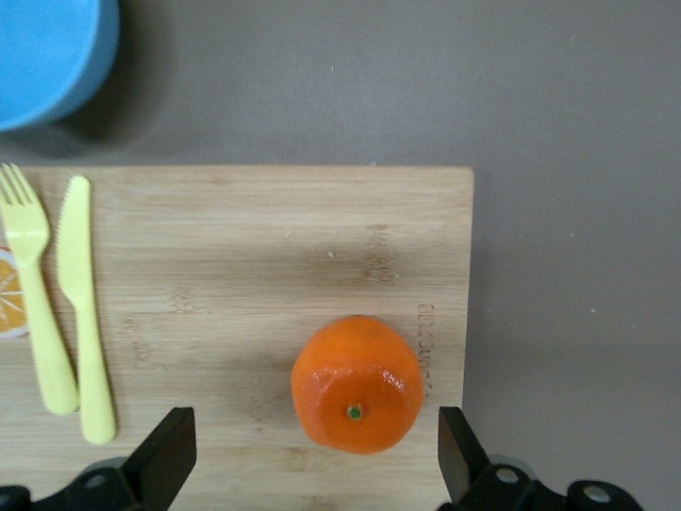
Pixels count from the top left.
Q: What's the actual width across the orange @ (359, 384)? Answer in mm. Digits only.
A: 72
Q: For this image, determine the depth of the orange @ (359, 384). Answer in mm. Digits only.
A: 207
